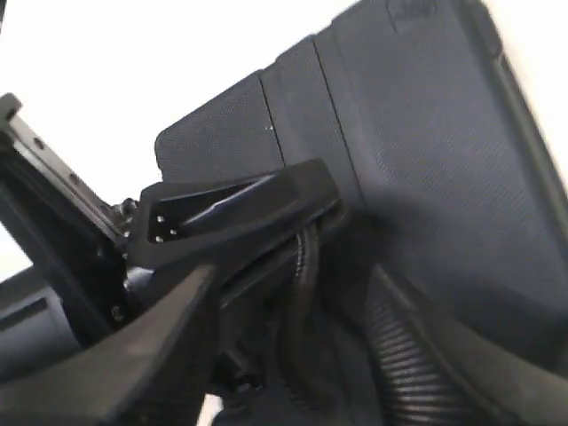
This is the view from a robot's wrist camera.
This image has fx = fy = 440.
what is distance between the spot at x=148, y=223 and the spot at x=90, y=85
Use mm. 364
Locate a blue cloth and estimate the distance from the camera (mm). Blue cloth not visible.
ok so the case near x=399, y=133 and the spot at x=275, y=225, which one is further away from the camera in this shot case near x=399, y=133
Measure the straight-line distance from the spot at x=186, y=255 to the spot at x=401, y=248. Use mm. 104
